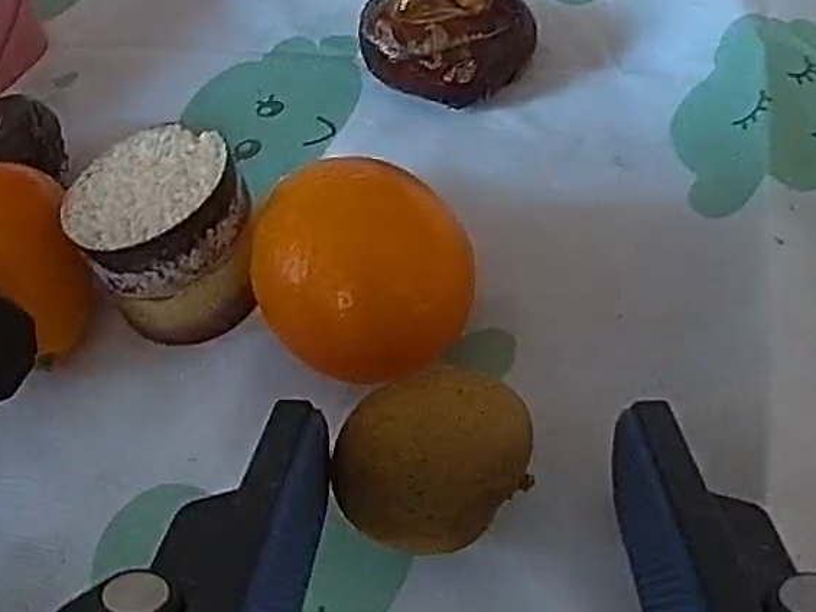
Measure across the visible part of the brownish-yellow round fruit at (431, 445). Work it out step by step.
Real size ≈ 2.6 cm
Opposite edges: (431, 368), (431, 553)
Size in pixels = 553 − 368 = 185 px
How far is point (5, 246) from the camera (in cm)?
14.6
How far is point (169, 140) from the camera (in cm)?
15.8
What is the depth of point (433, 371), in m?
0.124
